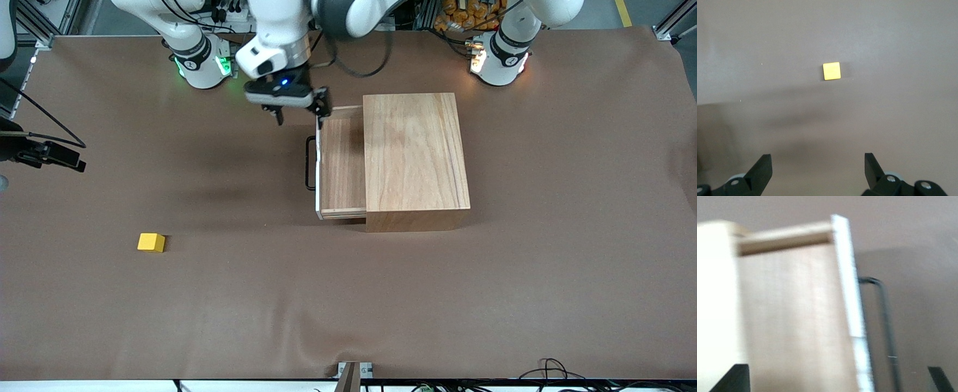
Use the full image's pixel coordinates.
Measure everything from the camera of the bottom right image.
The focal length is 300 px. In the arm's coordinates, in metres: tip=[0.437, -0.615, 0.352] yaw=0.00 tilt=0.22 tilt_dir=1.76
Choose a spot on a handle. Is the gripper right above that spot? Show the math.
Handle: pixel (890, 344)
Spot straight below the gripper: (854, 348)
Error right in the picture: about 0.049 m
Error up in the picture: about -0.021 m
Picture right, in the arm's axes = (cos(yaw), sin(yaw)) = (cos(0.00), sin(0.00)) = (1.000, 0.000)
Picture up, in the arm's axes = (-sin(yaw), cos(yaw)) = (0.000, 1.000)
Move = error right * picture right + error up * picture up = 0.049 * (1.000, 0.000) + (-0.021) * (0.000, 1.000) = (0.049, -0.021) m
New position = tip + move = (0.437, -0.615) + (0.049, -0.021) = (0.486, -0.636) m
Distance to move = sqrt(0.049^2 + (-0.021)^2) = 0.053 m
Lined up (within 0.02 m)? 0.053 >= 0.02, so no
